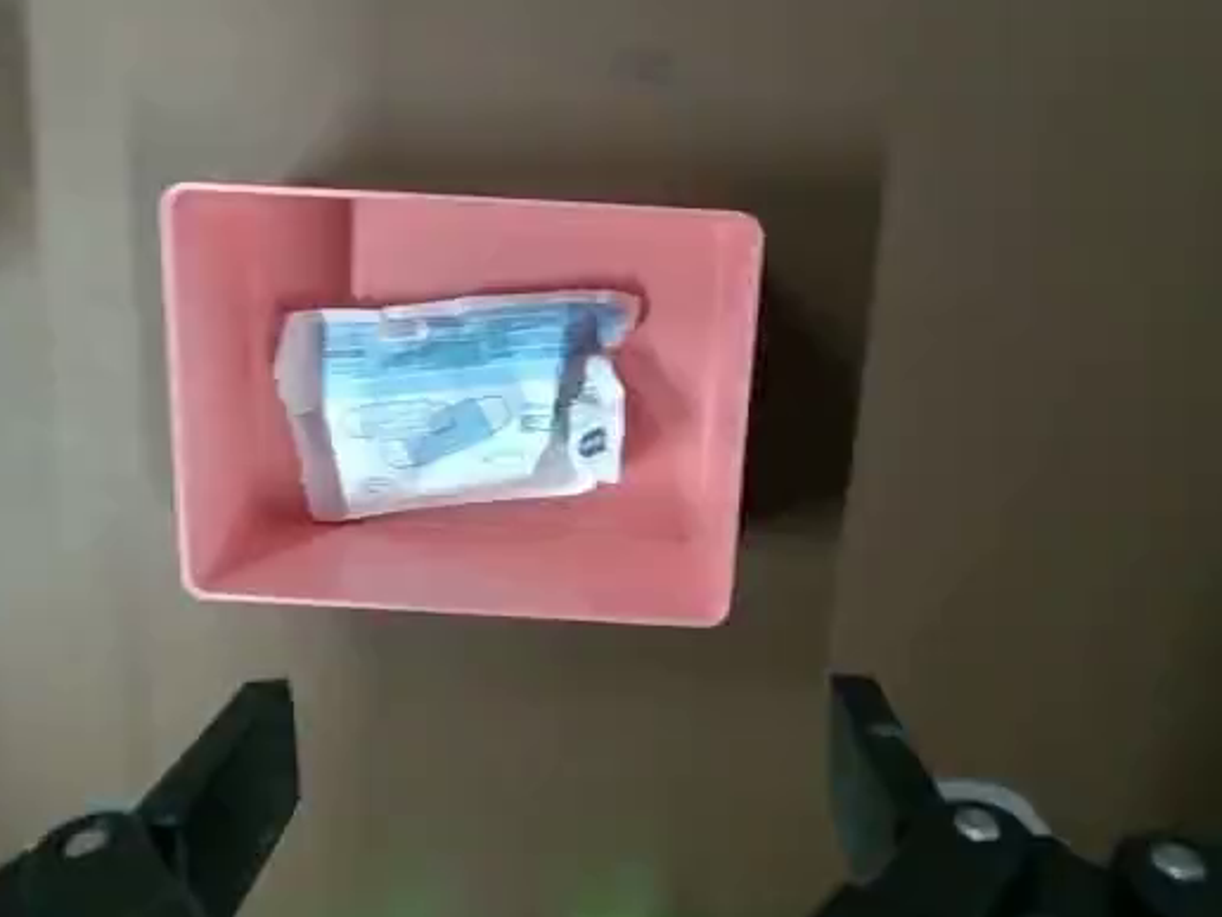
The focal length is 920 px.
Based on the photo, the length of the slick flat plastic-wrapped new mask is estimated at 186 millimetres.
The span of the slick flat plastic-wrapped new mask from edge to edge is 118 millimetres.
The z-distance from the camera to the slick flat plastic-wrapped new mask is 507 millimetres.
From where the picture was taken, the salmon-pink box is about 528 millimetres away.
